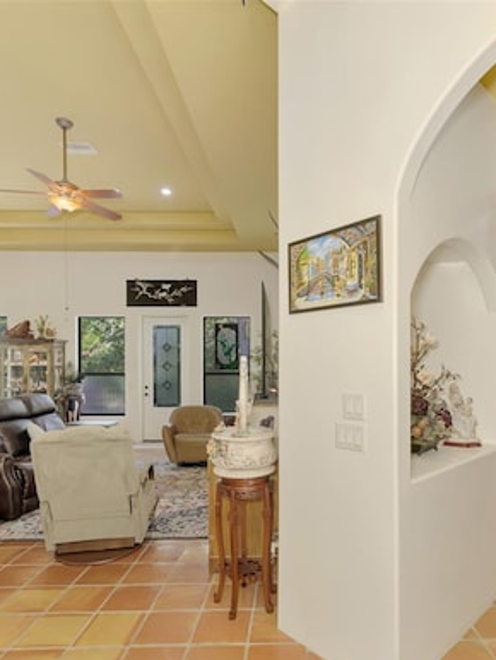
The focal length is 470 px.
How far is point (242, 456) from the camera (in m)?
2.50
